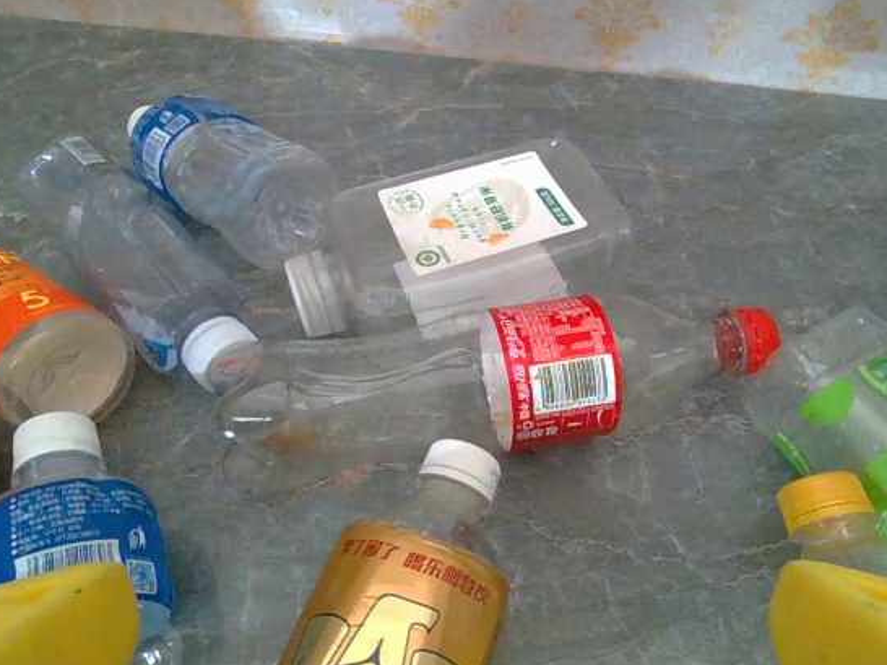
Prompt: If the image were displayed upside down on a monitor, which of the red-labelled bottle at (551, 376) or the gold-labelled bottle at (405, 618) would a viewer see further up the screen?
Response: the gold-labelled bottle

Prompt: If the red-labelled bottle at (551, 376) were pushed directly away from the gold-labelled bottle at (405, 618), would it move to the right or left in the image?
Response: right

